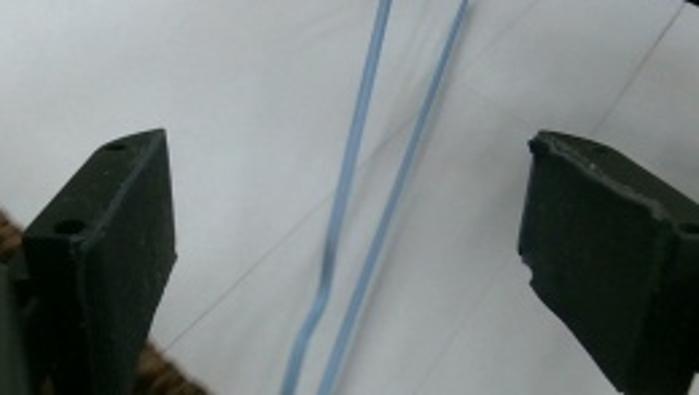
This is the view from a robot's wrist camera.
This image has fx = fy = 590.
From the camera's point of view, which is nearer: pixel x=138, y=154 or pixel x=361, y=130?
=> pixel x=138, y=154
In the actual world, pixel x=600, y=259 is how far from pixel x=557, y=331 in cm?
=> 20.4
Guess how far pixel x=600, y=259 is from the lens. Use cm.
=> 9.4
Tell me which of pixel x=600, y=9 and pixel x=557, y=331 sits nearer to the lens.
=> pixel x=557, y=331
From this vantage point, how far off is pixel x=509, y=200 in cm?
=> 33.2
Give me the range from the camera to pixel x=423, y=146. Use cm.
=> 34.5
